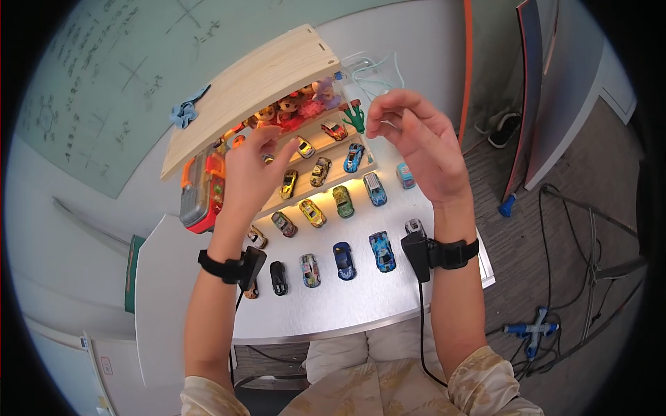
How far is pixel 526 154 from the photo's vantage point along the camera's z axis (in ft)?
2.844

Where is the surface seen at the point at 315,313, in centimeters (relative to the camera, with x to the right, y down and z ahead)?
(-2.6, 19.9, 36.1)

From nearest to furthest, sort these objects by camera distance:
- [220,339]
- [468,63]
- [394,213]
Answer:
1. [220,339]
2. [394,213]
3. [468,63]

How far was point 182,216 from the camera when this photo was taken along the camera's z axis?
1.305 ft

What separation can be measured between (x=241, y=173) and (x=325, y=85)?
8.77 inches

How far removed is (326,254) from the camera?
397mm

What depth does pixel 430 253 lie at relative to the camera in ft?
0.853

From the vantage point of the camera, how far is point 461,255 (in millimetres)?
225

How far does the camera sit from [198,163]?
1.502 feet

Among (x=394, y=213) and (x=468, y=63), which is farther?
(x=468, y=63)

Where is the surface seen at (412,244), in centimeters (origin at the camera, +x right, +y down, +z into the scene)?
(10.8, 4.9, 26.0)

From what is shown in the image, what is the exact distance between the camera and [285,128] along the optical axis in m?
0.415

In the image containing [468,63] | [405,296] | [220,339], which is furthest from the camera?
[468,63]

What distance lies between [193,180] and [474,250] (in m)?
0.569

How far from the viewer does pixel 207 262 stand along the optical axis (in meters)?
0.253

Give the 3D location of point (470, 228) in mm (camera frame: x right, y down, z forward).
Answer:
(175, 27, 222)

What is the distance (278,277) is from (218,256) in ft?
0.568

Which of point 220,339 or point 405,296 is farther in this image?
point 405,296

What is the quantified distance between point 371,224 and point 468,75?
0.709m

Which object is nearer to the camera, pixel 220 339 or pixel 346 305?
pixel 220 339

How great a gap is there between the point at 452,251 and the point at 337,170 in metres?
0.279

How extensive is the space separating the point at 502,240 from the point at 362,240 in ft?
3.194

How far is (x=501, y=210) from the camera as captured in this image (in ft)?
2.831
